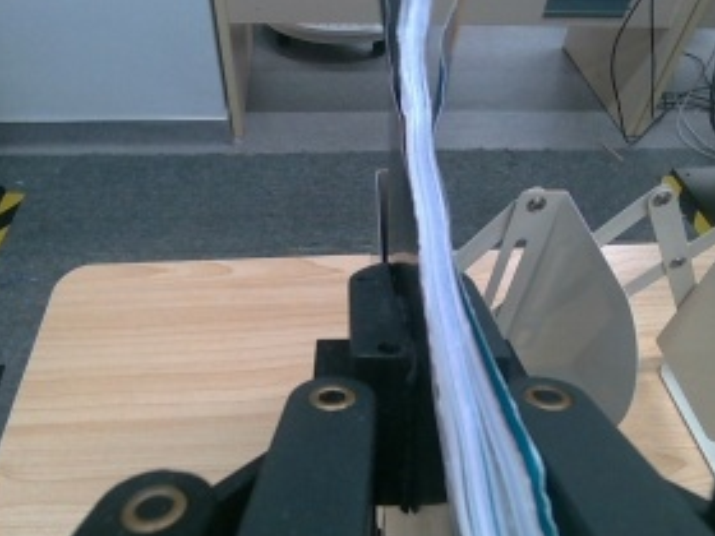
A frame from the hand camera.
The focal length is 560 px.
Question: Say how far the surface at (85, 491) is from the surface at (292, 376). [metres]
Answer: 0.138 m.

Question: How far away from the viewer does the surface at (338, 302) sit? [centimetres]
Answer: 41.4 cm.

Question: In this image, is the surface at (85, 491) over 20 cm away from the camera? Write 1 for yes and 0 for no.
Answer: 1

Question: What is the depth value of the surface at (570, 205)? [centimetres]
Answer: 26.3 cm.

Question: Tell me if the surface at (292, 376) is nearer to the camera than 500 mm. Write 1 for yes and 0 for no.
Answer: 1

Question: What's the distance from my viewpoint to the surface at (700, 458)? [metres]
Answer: 0.344 m.

